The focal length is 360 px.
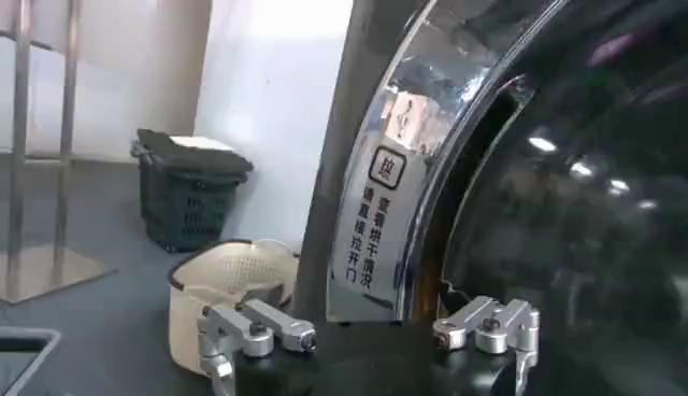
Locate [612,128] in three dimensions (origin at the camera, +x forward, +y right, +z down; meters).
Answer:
(0.223, 0.167, -0.048)

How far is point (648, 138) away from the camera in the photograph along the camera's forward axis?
0.224 metres

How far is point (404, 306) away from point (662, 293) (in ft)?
0.515

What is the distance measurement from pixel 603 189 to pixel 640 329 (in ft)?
0.308

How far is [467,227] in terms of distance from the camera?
0.240 metres

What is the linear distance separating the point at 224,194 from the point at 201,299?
0.791m

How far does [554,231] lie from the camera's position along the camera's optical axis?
0.219 metres

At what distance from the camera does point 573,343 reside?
0.218 meters

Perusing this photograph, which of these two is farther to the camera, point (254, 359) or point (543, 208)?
point (543, 208)

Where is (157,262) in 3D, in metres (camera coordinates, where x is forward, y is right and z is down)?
(1.321, -0.713, 0.211)

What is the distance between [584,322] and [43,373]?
3.255 ft

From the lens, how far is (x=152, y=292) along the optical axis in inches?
44.54

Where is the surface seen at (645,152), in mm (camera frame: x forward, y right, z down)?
(222, 188, -33)

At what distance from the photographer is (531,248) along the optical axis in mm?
223

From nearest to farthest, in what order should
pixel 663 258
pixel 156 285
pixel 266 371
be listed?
1. pixel 266 371
2. pixel 663 258
3. pixel 156 285

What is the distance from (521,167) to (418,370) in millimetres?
156

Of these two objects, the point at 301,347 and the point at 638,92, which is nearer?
the point at 301,347

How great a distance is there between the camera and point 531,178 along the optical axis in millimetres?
222

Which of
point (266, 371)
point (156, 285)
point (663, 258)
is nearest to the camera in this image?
point (266, 371)

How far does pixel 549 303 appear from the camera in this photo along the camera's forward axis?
22.0cm

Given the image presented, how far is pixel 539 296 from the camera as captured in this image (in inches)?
8.72

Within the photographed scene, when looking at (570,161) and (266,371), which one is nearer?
(266,371)

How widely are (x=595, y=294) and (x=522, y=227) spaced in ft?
0.188
